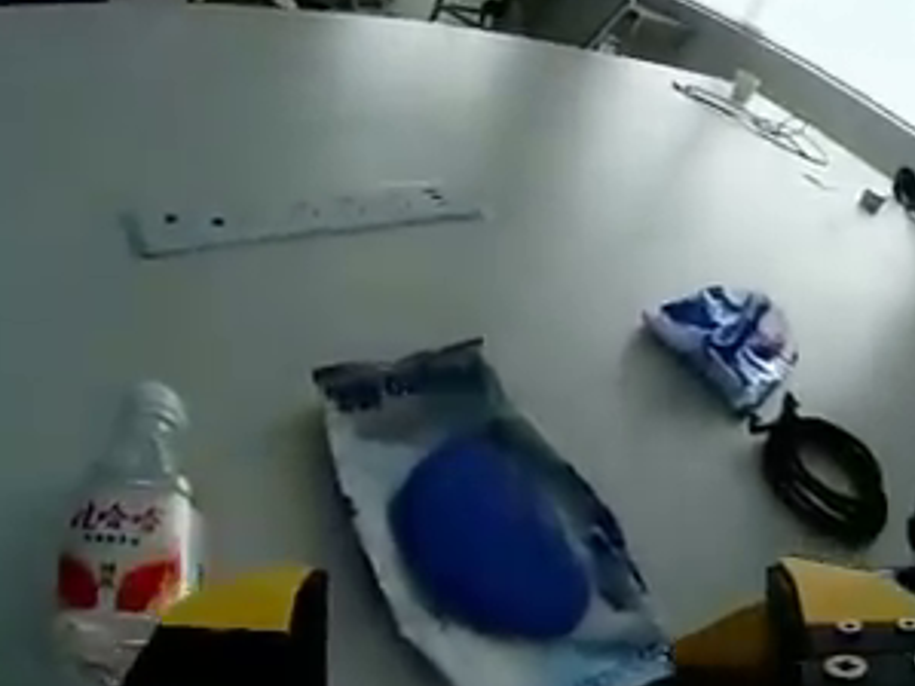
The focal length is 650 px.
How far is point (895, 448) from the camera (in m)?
0.490
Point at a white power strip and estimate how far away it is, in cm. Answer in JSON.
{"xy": [166, 228], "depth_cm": 37.4}
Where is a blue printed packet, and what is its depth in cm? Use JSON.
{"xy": [546, 666], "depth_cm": 23.3}
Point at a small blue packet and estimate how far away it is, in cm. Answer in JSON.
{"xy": [729, 335], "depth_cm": 48.2}
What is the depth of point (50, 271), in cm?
29.9
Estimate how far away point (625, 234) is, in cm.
63.4
